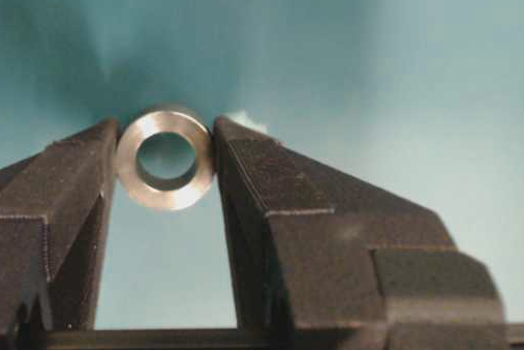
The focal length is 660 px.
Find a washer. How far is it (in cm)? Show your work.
Location: (164, 193)
Edges: (163, 110), (163, 209)
Span in pixels = 209 - 110 = 99 px
Physical span: about 2.5 cm
Distance = focal length * physical span / span in pixels = 660 * 2.5 / 99 = 16.7 cm
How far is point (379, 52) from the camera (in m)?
0.153
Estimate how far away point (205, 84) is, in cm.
15.4
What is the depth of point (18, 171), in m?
0.109
